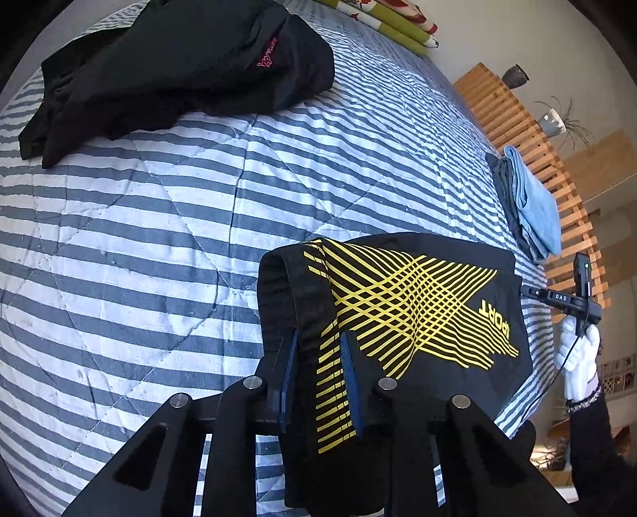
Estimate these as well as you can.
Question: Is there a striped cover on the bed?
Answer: Yes, the bed has a blue and white striped cover.

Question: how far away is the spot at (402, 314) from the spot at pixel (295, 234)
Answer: Approx. 10.0 cm

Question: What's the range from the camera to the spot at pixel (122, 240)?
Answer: Approx. 11.9 cm

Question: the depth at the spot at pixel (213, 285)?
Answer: Approx. 14.3 cm

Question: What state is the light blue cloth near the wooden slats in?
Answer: Folded

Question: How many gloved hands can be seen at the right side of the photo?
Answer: One

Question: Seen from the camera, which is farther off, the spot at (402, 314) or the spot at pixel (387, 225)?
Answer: The spot at pixel (387, 225)

